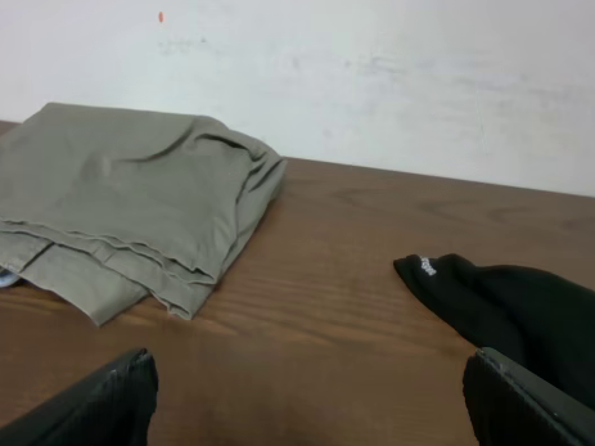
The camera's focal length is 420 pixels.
So how far away from us is point (211, 328) in this picture in centimetres? -> Looks like 32.5 cm.
So how far away from us is point (546, 390) in this picture in centimetres? -> Looks like 6.9 cm.
So how far away from us is point (541, 68) in this picture in centimetres? -> Looks like 53.9 cm.
So how far away from us is point (546, 113) in this picture in centimetres? -> Looks like 57.0 cm.
So how far away from us is point (158, 404) in this picture in centimetres? -> Looks like 26.7 cm.
So how far away from us is point (9, 377) in this picture in centimetres? -> Looks like 27.2 cm.
Let me check the distance from point (546, 390) to point (546, 113). (Unit: centimetres) -> approx 61.6 cm
